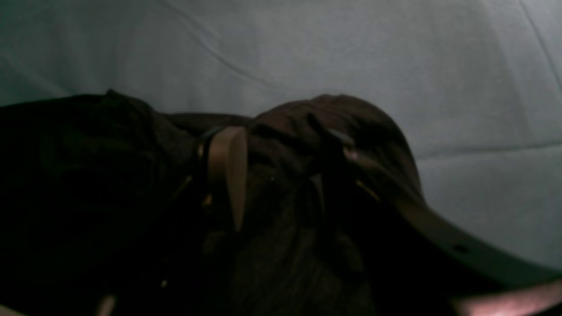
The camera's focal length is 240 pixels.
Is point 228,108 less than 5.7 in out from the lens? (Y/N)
N

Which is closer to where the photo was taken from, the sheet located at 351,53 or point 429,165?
Between the sheet located at 351,53 and point 429,165, the one closer to the camera is point 429,165.

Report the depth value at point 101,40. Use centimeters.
From the viewpoint of this photo, point 101,40 is 24.4 cm away.

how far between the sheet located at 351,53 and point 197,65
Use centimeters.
The sheet located at 351,53 and point 197,65 are 15.5 cm apart.

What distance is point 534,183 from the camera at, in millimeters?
Point 534,183 sits 212 mm from the camera.

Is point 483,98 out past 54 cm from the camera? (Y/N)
N

